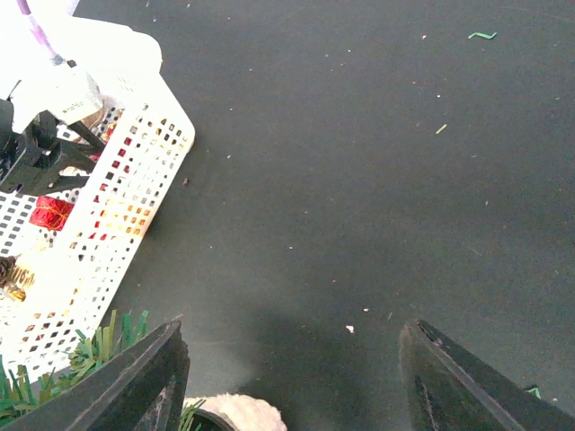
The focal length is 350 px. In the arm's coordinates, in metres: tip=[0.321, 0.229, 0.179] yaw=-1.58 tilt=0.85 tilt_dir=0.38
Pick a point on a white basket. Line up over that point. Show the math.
White basket: at (81, 271)
Going straight down, the gripper lands at: (392, 333)
Error right in the picture ≈ -0.240 m
Error up in the picture ≈ 0.050 m
Picture right, in the arm's axes = (cos(yaw), sin(yaw)) = (cos(-1.58), sin(-1.58)) = (-0.009, -1.000)
Picture up, in the arm's axes = (-sin(yaw), cos(yaw)) = (1.000, -0.009)
Move = error right · picture right + error up · picture up = -0.240 · (-0.009, -1.000) + 0.050 · (1.000, -0.009) = (0.052, 0.240) m
New position = tip + move = (0.321, 0.229) + (0.052, 0.240) = (0.373, 0.469) m
Length of the move = √(0.052² + 0.240²) = 0.246 m
Lined up already (within 0.02 m)? 0.246 ≥ 0.02, so no
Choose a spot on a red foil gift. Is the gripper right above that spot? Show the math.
Red foil gift: at (50, 215)
Going straight down, the gripper lands at: (392, 333)
Error right in the picture ≈ -0.361 m
Error up in the picture ≈ 0.128 m
Picture right, in the arm's axes = (cos(yaw), sin(yaw)) = (cos(-1.58), sin(-1.58)) = (-0.009, -1.000)
Picture up, in the arm's axes = (-sin(yaw), cos(yaw)) = (1.000, -0.009)
Move = error right · picture right + error up · picture up = -0.361 · (-0.009, -1.000) + 0.128 · (1.000, -0.009) = (0.131, 0.360) m
New position = tip + move = (0.321, 0.229) + (0.131, 0.360) = (0.452, 0.589) m
Length of the move = √(0.131² + 0.360²) = 0.383 m
Lined up (within 0.02 m)? 0.383 ≥ 0.02, so no
